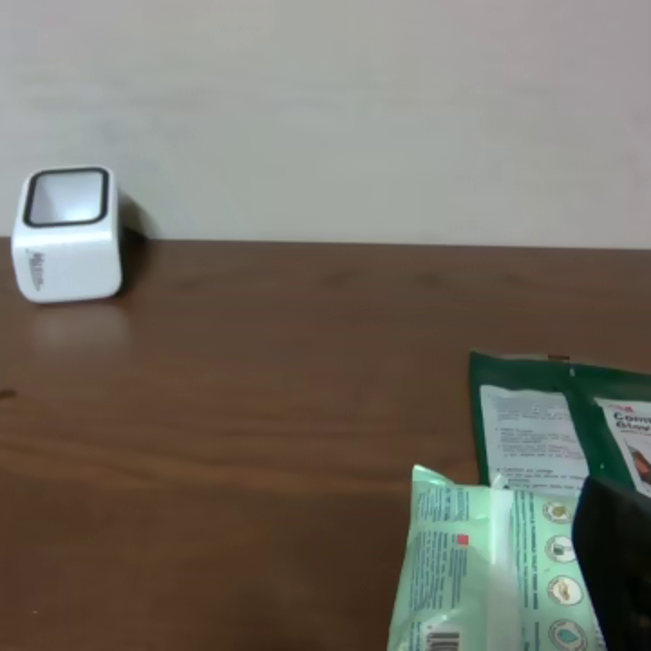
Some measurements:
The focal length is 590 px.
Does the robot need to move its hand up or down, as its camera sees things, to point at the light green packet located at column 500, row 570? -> down
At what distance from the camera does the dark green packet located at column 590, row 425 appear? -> 34.0cm
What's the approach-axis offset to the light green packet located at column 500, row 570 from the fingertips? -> 10.9cm
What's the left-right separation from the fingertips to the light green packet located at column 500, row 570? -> 9.7cm to the right
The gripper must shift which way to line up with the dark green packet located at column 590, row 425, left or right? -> right
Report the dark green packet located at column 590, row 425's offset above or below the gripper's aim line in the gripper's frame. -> 12.5cm down
